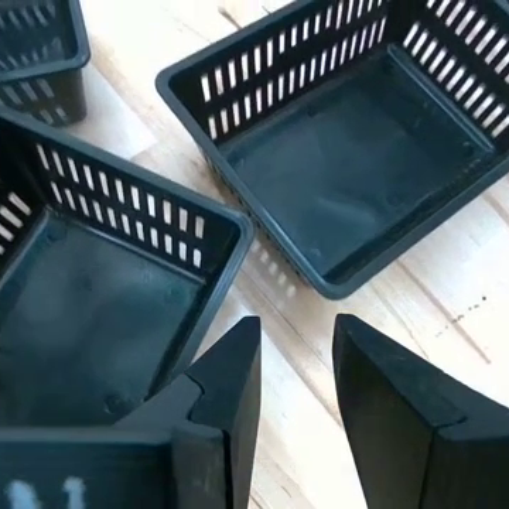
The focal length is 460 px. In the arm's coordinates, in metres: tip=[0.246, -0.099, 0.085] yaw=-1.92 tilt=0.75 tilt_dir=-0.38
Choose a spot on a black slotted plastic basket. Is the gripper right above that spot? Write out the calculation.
Black slotted plastic basket: at (16, 313)
Where the gripper would land: (272, 389)
Error right in the image ≈ -0.118 m
Error up in the image ≈ 0.031 m
Image right, in the arm's axes = (cos(yaw), sin(yaw)) = (cos(-1.92), sin(-1.92)) = (-0.342, -0.940)
Image up, in the arm's axes = (-sin(yaw), cos(yaw)) = (0.940, -0.342)
Move = error right * image right + error up * image up = -0.118 * (-0.342, -0.940) + 0.031 * (0.940, -0.342) = (0.069, 0.100) m
Target = tip + move = (0.246, -0.099) + (0.069, 0.100) = (0.315, 0.001) m
Length of the move = sqrt(0.069^2 + 0.100^2) = 0.121 m
Lined up (within 0.02 m)? 0.121 >= 0.02, so no
